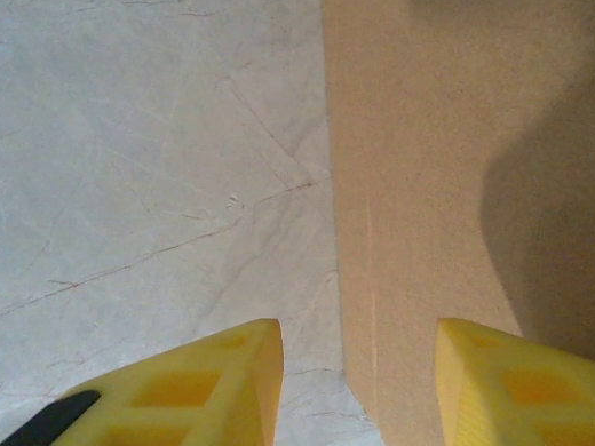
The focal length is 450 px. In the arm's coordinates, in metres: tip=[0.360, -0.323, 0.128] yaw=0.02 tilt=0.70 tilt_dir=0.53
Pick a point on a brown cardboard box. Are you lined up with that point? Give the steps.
Brown cardboard box: pixel (528, 48)
Going straight down, the gripper lands at: (200, 234)
Gap right in the picture ≈ 0.024 m
Gap up in the picture ≈ 0.059 m
Picture right, in the arm's axes = (cos(yaw), sin(yaw)) = (cos(0.02), sin(0.02)) = (1.000, 0.020)
Picture up, in the arm's axes = (-sin(yaw), cos(yaw)) = (-0.020, 1.000)
Move = gap right × picture right + gap up × picture up = 0.024 × (1.000, 0.020) + 0.059 × (-0.020, 1.000) = (0.023, 0.059) m
Target = tip + move = (0.360, -0.323) + (0.023, 0.059) = (0.383, -0.264) m
Distance to move = √(0.023² + 0.059²) = 0.063 m
Lined up (within 0.02 m)? 0.063 ≥ 0.02, so no
